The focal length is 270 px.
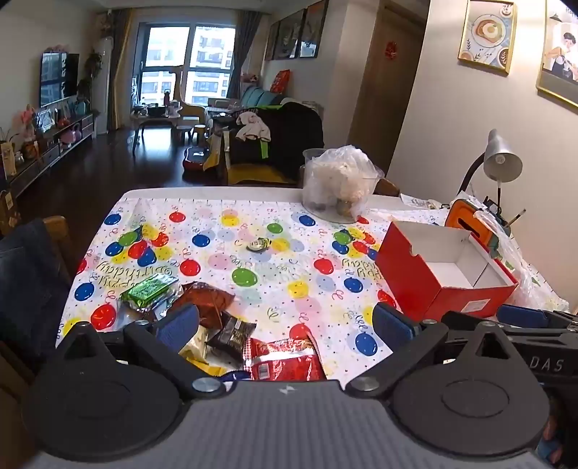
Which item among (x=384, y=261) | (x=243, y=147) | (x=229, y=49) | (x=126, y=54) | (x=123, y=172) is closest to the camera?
(x=384, y=261)

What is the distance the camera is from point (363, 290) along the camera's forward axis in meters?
0.509

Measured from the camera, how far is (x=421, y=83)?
3.781 ft

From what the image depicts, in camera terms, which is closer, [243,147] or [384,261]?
[384,261]

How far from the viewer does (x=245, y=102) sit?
3.828 m

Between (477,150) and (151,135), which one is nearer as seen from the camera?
(477,150)

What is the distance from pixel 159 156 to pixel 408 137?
108.39 inches

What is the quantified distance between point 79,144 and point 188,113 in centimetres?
189.4

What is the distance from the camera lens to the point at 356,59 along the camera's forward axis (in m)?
1.931

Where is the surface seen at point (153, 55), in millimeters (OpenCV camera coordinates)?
(-2354, -3292, 3532)

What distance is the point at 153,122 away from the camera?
2.904m

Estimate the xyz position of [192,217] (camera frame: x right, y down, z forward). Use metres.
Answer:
(-0.227, -0.057, 0.624)

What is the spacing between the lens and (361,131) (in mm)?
2388

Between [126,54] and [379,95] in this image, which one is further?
[126,54]

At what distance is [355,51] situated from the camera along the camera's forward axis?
6.182 ft

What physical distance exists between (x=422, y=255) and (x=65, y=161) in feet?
12.543

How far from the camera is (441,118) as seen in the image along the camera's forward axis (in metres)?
1.075

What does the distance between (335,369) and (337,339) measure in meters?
0.060

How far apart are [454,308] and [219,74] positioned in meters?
5.031

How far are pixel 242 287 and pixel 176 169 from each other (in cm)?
260.7

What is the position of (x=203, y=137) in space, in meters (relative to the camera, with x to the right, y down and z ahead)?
(-1.145, -1.434, 3.461)

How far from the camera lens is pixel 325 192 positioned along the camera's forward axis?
71.2 cm

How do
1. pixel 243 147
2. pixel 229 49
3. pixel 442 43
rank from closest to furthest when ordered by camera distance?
pixel 442 43, pixel 243 147, pixel 229 49
